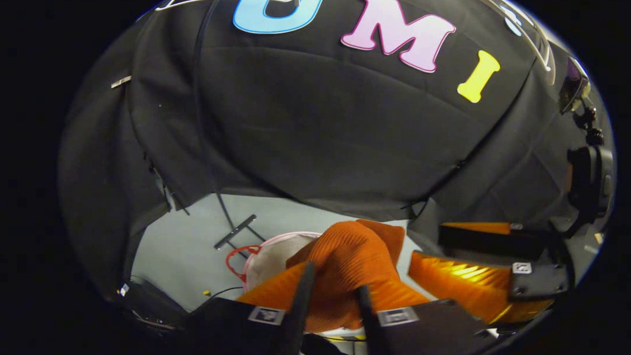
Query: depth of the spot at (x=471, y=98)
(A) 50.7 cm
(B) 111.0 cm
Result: (A) 50.7 cm
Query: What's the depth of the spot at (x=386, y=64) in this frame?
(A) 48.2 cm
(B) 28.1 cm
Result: (A) 48.2 cm
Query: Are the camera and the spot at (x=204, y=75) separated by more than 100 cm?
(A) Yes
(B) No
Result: (B) No
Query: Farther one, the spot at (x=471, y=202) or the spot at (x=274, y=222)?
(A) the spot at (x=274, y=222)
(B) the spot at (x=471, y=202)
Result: (A) the spot at (x=274, y=222)
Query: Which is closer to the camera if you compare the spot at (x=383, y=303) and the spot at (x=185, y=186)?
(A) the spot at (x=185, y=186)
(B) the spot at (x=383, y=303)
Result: (B) the spot at (x=383, y=303)
